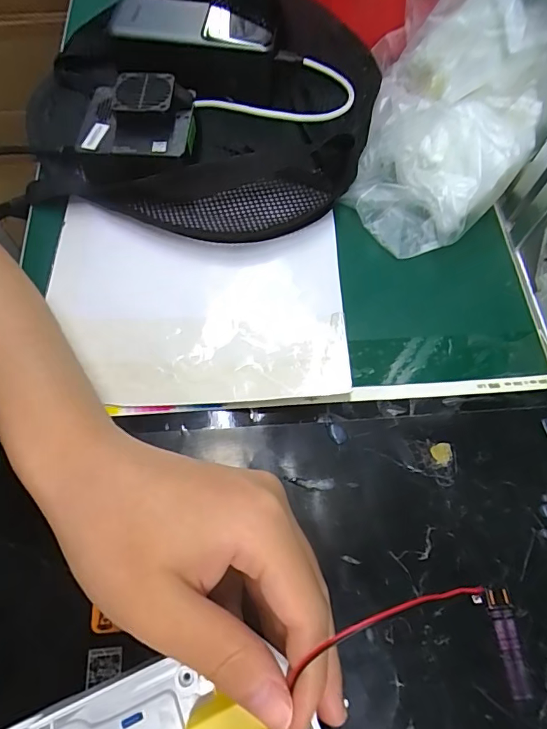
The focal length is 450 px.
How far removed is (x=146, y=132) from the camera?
317 millimetres

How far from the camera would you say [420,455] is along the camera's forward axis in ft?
0.85

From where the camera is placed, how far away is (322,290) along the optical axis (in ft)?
0.97

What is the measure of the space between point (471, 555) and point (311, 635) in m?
0.13

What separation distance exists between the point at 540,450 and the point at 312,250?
0.626 feet

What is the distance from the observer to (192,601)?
154 mm

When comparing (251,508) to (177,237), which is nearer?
(251,508)

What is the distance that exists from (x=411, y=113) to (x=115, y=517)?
0.30 m

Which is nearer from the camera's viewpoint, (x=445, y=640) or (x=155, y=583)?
(x=155, y=583)

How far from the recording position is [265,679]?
0.15m

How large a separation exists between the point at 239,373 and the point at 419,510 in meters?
0.13

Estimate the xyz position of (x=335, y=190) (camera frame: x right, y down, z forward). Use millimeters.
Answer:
(45, -126, 325)

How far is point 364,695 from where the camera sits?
21.6cm

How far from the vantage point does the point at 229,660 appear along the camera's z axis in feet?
0.50

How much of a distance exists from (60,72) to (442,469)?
1.412 ft

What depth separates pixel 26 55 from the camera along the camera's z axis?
671 mm

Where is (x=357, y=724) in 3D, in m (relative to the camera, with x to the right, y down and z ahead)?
(0.040, 0.170, 0.212)

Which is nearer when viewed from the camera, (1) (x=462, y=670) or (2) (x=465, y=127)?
(1) (x=462, y=670)

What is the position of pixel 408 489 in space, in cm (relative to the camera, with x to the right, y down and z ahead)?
(7.6, 7.1, 25.2)

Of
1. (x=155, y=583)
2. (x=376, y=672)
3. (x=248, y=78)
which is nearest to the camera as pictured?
(x=155, y=583)

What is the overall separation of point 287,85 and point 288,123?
0.251ft

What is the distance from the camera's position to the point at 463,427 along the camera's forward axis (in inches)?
10.54

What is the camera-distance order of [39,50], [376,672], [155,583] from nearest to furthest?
[155,583] → [376,672] → [39,50]
